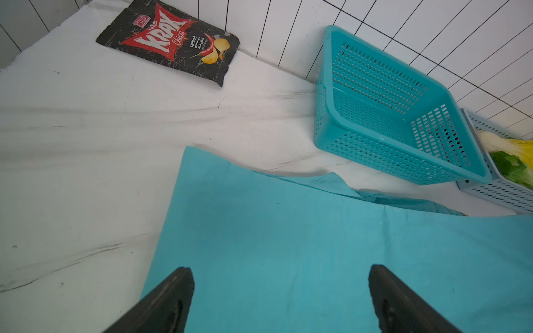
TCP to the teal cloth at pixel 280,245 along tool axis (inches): 5
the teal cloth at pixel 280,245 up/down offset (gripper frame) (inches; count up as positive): -4
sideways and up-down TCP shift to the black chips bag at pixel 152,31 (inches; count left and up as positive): [8, 5]
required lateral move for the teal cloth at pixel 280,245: right
